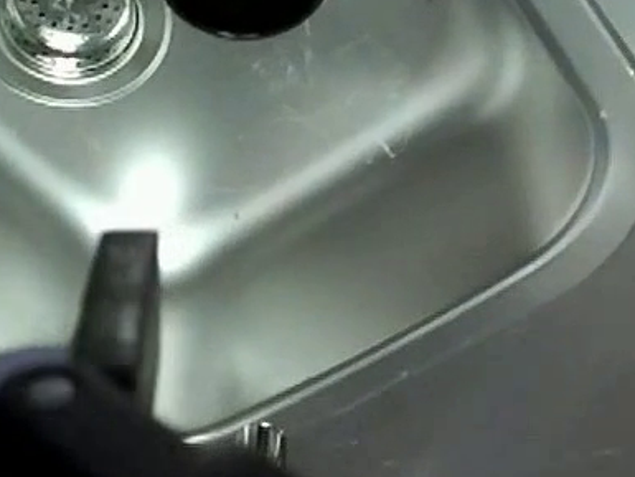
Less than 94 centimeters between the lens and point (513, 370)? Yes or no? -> Yes.
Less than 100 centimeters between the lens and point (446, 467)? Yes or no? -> Yes.
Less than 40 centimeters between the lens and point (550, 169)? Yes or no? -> No.
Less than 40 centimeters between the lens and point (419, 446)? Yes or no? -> No.
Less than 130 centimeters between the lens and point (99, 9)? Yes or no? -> Yes.
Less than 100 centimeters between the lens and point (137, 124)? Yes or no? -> Yes.
